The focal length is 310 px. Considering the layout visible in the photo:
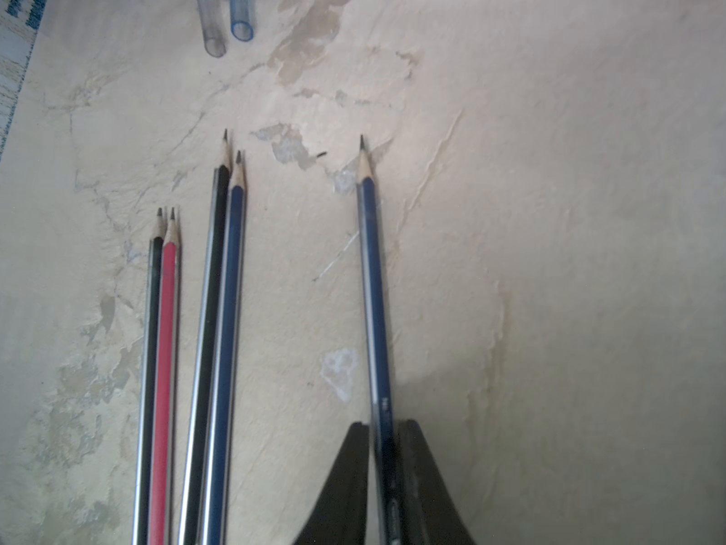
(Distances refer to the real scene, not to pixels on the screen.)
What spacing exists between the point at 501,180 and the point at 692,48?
0.185 ft

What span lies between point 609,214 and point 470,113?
0.171ft

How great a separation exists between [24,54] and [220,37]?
29.5 centimetres

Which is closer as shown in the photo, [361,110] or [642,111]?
[642,111]

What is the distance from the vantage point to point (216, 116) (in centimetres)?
16.3

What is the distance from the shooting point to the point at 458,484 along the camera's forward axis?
89 mm

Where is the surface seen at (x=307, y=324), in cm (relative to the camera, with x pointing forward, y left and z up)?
(12.0, 2.1, -1.9)

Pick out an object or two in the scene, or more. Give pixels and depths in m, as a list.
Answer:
- blue pencil (373, 292): 0.106 m
- table (566, 236): 0.084 m

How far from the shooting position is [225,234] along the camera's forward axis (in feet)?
0.456

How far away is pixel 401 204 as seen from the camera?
0.109 metres

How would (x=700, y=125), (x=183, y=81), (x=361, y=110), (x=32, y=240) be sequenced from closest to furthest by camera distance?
(x=700, y=125) → (x=361, y=110) → (x=183, y=81) → (x=32, y=240)

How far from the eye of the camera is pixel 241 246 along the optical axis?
0.141 metres

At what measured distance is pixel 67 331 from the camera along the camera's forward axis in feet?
0.651

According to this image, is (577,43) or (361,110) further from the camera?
(361,110)

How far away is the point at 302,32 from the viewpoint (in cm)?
14.3

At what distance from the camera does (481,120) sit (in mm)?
99

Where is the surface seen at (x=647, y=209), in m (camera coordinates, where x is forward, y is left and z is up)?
(0.076, -0.076, 0.016)
